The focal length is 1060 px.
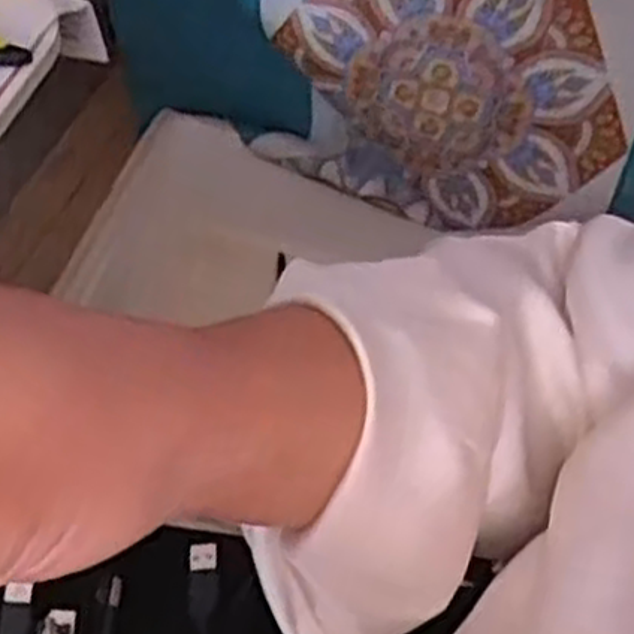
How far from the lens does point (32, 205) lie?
1150 millimetres

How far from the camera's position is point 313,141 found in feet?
3.423

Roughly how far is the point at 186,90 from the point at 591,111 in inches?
15.37

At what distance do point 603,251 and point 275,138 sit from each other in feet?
2.388

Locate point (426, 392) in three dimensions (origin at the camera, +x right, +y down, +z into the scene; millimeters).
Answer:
(30, 21, 299)

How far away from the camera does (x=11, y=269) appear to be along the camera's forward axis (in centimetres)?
119.3

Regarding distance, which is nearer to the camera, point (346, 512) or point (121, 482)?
point (121, 482)

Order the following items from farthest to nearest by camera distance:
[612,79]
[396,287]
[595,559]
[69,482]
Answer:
[612,79] > [396,287] > [595,559] > [69,482]

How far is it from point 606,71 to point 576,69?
23mm

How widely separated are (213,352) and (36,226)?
97.1 cm

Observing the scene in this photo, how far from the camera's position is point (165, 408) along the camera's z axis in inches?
8.78

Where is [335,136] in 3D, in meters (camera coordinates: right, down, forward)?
(0.018, -0.174, 1.021)

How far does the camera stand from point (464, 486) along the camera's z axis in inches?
12.33

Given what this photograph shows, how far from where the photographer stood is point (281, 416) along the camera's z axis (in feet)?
0.813

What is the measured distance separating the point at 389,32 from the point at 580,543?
63.4 centimetres

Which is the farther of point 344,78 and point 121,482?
point 344,78

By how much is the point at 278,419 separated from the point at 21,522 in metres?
0.069

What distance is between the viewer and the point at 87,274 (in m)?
1.151

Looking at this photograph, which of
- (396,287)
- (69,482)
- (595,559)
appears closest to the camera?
(69,482)

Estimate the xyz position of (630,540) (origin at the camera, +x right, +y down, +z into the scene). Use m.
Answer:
(0.079, 0.056, 0.279)

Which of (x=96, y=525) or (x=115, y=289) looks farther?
(x=115, y=289)

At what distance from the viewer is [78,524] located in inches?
8.18

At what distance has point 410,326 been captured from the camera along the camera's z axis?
0.300m
